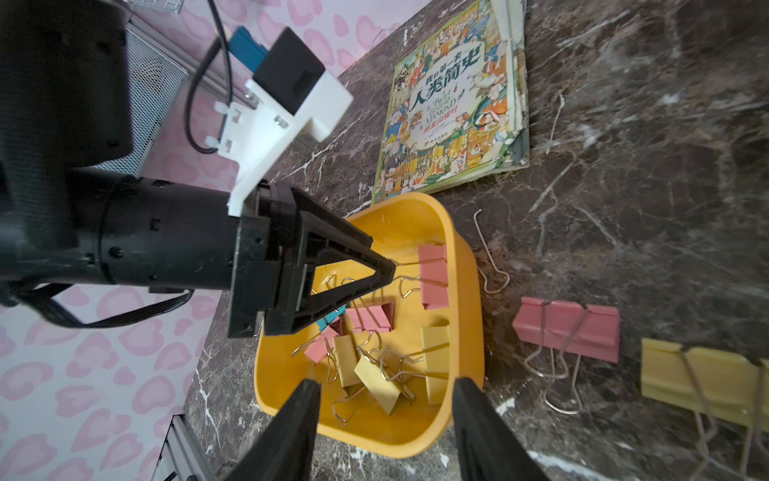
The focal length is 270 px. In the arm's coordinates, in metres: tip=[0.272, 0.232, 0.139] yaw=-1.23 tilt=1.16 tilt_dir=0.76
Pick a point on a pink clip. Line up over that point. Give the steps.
Pink clip: at (596, 336)
Going straight down, the gripper lands at: (516, 403)
Offset right in the image ≈ 0.056 m
Offset up in the image ≈ 0.028 m
Image right, in the arm's axes = (cos(yaw), sin(yaw)) = (cos(-1.23), sin(-1.23)) = (0.334, -0.942)
Image up, in the arm's axes = (-sin(yaw), cos(yaw)) = (0.942, 0.334)
Move = offset right · image right + offset up · image up = 0.056 · (0.334, -0.942) + 0.028 · (0.942, 0.334) = (0.045, -0.043) m
New position = tip + move = (0.272, 0.232) + (0.045, -0.043) = (0.317, 0.189) m
Distance to move = √(0.045² + (-0.043)²) = 0.062 m
Lined up before moving (within 0.02 m)? 0.062 ≥ 0.02, so no
